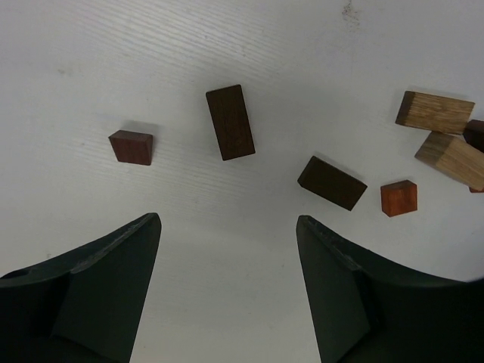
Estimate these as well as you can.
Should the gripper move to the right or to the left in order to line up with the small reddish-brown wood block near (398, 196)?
right
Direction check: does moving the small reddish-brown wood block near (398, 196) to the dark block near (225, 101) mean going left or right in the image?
left
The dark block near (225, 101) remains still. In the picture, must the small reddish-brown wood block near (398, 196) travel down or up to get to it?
up
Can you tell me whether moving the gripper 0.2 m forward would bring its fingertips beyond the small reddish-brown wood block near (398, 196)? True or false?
True
